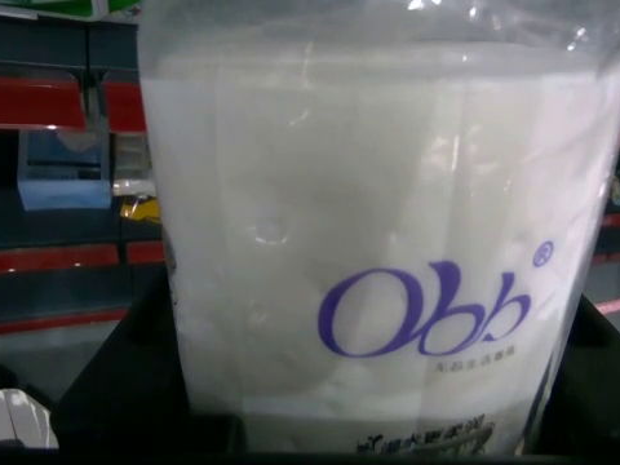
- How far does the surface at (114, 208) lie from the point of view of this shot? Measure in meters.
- Roughly 0.673 m.
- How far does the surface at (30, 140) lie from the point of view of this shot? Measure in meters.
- Roughly 0.619 m.
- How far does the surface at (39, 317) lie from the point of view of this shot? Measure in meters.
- Roughly 0.946 m.
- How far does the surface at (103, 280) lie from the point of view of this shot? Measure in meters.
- Roughly 0.996 m.
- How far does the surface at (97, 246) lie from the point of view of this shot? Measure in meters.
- Roughly 0.663 m.
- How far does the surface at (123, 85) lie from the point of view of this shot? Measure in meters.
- Roughly 0.302 m.
